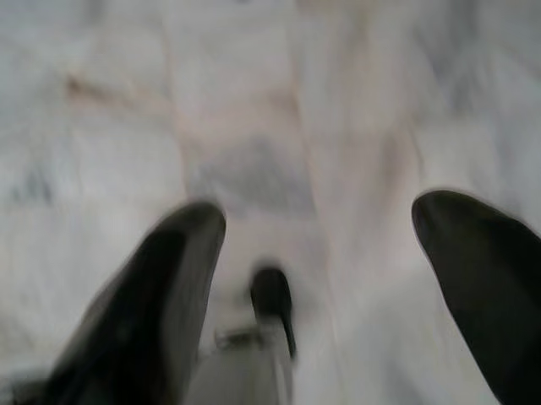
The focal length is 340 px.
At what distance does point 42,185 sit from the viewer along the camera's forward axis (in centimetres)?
75.0

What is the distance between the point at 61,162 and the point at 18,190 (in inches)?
4.53

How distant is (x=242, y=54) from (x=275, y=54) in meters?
0.075

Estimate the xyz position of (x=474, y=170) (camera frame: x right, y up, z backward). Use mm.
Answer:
(377, 56, -625)

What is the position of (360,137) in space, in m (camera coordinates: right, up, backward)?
(0.173, 0.122, -0.652)

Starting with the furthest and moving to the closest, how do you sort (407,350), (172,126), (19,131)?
(19,131), (172,126), (407,350)

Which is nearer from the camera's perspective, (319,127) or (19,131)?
(319,127)

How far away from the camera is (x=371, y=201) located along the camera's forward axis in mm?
635

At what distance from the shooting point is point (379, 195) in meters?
0.634

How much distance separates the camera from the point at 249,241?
657 mm

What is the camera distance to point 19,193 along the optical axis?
0.756 metres

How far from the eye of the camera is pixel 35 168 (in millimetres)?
768

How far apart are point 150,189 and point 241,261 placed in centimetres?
23.7

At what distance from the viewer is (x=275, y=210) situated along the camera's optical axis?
656 millimetres

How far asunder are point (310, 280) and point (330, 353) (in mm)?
134

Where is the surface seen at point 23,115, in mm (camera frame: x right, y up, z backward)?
(-602, 210, -828)

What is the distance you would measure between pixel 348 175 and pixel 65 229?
59.3 cm

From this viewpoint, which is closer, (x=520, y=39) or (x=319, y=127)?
(x=319, y=127)

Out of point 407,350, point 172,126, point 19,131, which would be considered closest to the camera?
point 407,350

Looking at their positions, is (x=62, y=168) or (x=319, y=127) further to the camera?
(x=62, y=168)

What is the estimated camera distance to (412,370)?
59.9cm

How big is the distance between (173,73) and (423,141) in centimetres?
54.1

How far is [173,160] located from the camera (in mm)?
695
